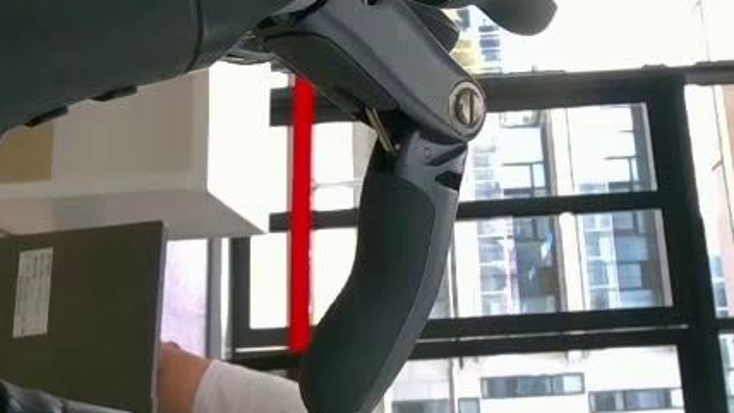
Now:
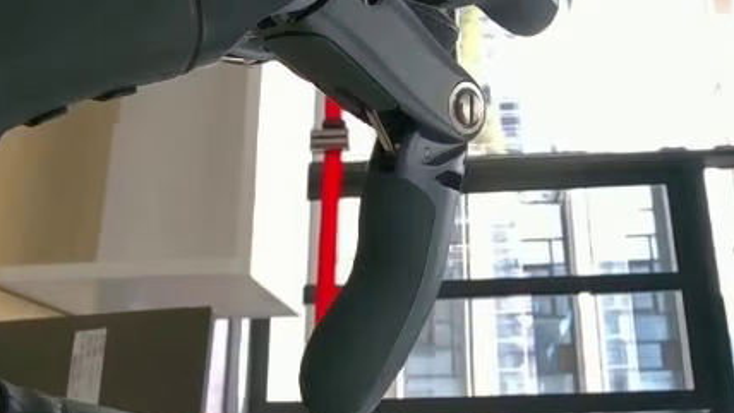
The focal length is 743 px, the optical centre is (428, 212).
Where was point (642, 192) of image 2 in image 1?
[622, 111]
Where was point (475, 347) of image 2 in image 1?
[458, 270]
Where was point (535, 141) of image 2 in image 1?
[515, 63]
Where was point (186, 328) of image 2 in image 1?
[135, 247]
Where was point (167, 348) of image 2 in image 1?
[117, 270]
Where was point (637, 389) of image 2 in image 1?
[617, 307]
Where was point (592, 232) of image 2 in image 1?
[572, 152]
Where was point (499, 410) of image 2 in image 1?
[483, 330]
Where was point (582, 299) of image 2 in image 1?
[563, 220]
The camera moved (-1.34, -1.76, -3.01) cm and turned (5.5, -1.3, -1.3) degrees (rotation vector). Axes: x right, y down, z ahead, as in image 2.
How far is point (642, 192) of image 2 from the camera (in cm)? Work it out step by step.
In image 1: (622, 111)
Lens distortion: small
Corrected for the turn = (622, 111) rotated by (-5.5, 1.3, 1.3) degrees = (640, 187)
Disparity in y = 187 - 192 = -5 px, too small to triangulate
Depth by eye ≈ 322.5 cm
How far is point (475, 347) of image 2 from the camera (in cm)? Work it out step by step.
In image 1: (458, 270)
Lens distortion: small
Corrected for the turn = (458, 270) rotated by (-5.5, 1.3, 1.3) degrees = (473, 344)
Disparity in y = 344 - 347 = -3 px, too small to triangulate
Depth by eye ≈ 314.6 cm
